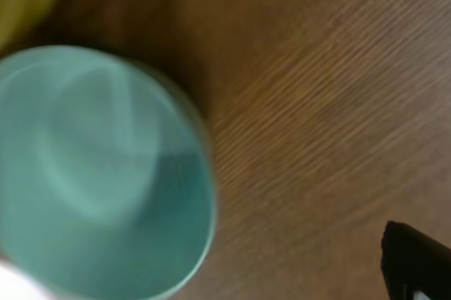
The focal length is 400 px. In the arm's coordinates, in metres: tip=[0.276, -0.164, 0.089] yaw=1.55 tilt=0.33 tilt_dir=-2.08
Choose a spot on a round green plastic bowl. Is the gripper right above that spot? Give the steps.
Round green plastic bowl: at (84, 142)
Spot straight below the gripper: (235, 121)
Offset right in the image ≈ -0.078 m
Offset up in the image ≈ -0.018 m
Image right, in the arm's axes = (cos(yaw), sin(yaw)) = (cos(1.55), sin(1.55)) = (0.021, 1.000)
Image up, in the arm's axes = (-sin(yaw), cos(yaw)) = (-1.000, 0.021)
Move = offset right × image right + offset up × image up = -0.078 × (0.021, 1.000) + (-0.018) × (-1.000, 0.021) = (0.016, -0.078) m
Target = tip + move = (0.276, -0.164) + (0.016, -0.078) = (0.292, -0.242) m
Distance to move = √(0.016² + (-0.078)²) = 0.080 m
Lined up (within 0.02 m)? 0.080 ≥ 0.02, so no
